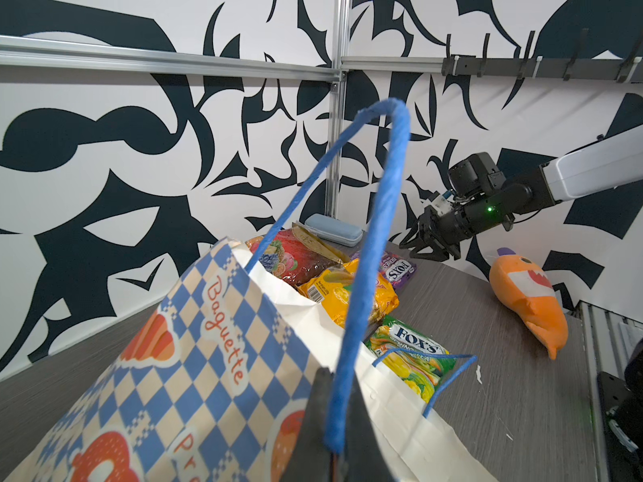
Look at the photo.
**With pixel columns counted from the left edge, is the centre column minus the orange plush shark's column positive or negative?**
Negative.

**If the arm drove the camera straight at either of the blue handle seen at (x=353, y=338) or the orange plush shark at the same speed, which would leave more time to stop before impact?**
The orange plush shark.

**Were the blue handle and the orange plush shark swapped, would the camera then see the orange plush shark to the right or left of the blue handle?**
Left.

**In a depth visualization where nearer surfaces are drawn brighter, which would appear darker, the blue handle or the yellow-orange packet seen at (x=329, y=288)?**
The yellow-orange packet.

